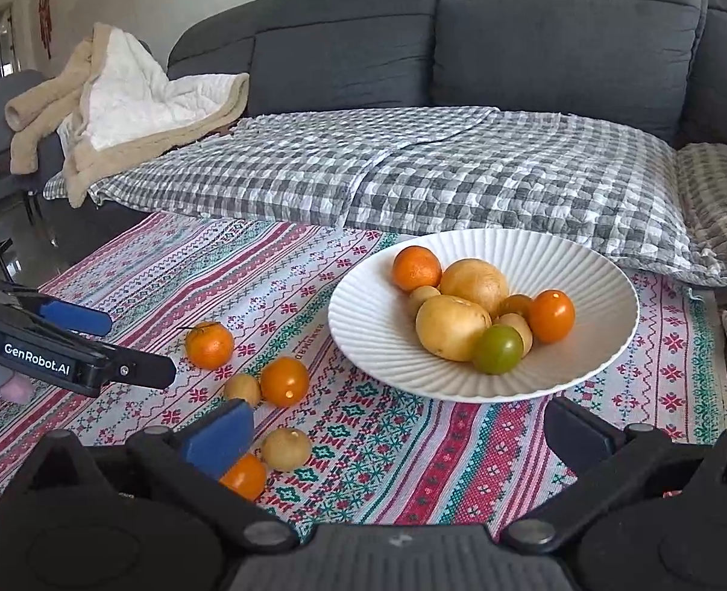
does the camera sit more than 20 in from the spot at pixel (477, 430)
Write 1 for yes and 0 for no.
0
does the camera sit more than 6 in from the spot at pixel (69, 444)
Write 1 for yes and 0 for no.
0
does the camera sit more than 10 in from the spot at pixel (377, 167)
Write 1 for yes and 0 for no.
1
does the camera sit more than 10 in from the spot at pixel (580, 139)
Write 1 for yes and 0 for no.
1
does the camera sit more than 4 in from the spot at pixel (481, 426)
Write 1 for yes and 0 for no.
1
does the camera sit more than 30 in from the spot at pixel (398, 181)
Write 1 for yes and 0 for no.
0
